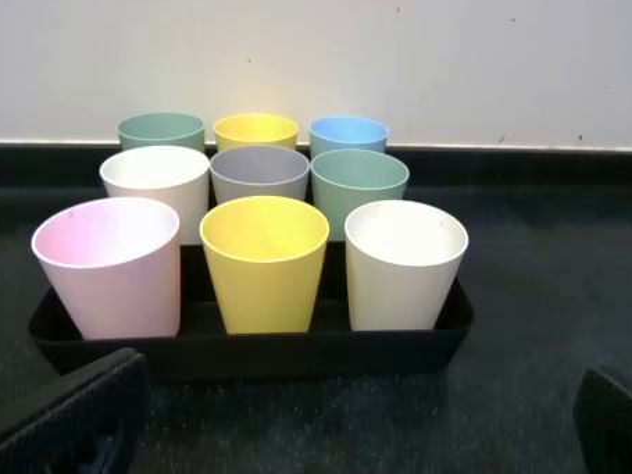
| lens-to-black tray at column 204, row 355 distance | 26 cm |
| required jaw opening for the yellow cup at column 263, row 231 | 6 cm |
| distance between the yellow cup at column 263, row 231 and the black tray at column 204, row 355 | 9 cm |
